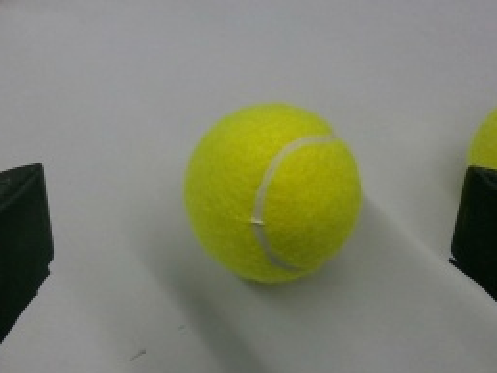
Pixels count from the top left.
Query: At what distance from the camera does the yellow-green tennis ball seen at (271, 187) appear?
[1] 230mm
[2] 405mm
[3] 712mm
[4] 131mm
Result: 4
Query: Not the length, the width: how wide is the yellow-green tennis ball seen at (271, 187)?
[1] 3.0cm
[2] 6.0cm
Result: 2
